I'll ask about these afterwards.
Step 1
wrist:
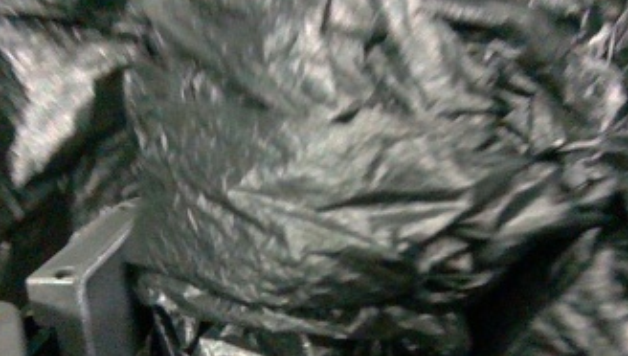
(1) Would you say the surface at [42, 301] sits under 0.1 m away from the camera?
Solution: yep
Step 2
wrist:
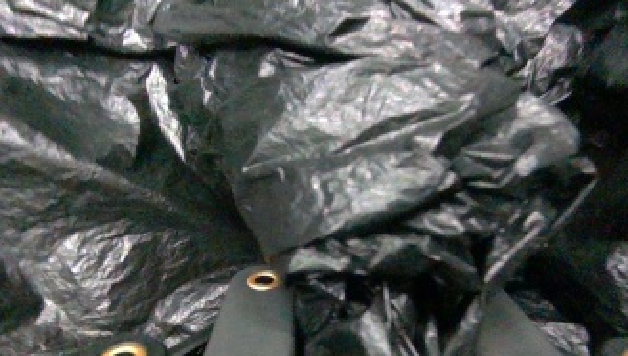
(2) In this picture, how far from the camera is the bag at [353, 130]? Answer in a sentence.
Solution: Along the camera's viewing axis, the bag at [353, 130] is 0.083 m out.
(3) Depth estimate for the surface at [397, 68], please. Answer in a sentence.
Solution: The camera sees the surface at [397, 68] at a depth of 0.087 m.
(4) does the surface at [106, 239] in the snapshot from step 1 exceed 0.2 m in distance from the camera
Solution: nope
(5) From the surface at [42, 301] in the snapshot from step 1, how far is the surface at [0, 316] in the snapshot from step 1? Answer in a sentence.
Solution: distance from the surface at [42, 301] in the snapshot from step 1 to the surface at [0, 316] in the snapshot from step 1 is roughly 0.005 m
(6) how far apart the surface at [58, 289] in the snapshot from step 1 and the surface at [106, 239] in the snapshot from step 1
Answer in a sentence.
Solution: Taking depth into account, the surface at [58, 289] in the snapshot from step 1 and the surface at [106, 239] in the snapshot from step 1 are 0.013 m apart.
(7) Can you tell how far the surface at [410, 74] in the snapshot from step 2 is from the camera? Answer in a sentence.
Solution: The range from the camera to the surface at [410, 74] in the snapshot from step 2 is 0.085 m.
